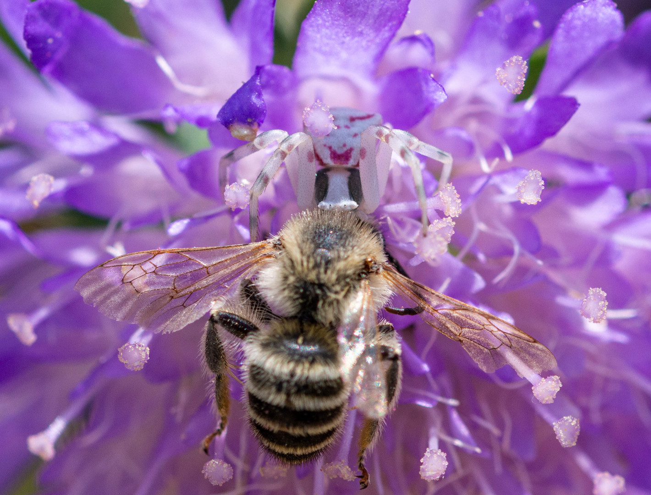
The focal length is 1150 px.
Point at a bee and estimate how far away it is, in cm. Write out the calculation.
Position in the image: (300, 326)
Endpoints: (75, 287), (551, 368)
Size in the image = √((551 - 75)² + (368 - 287)²) = 483 px
Physical size ≈ 1.8 cm
Distance from the camera = focal length × physical size / size in the image = 1150 × 1.8 / 483 = 4.3 cm
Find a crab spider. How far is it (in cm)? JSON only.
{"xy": [339, 163], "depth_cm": 4.4}
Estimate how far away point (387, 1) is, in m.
0.04
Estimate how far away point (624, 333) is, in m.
0.05
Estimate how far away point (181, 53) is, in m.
0.05
